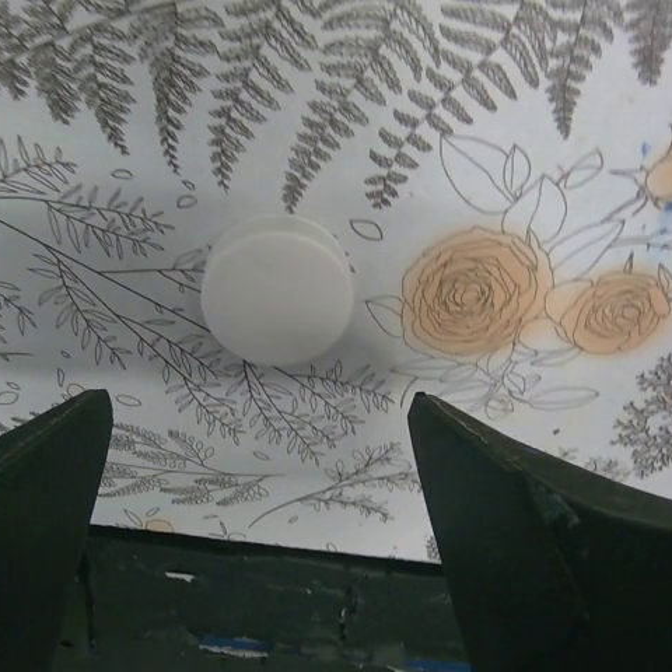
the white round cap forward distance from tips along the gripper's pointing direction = 1.7cm
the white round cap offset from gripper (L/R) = right 0.5cm
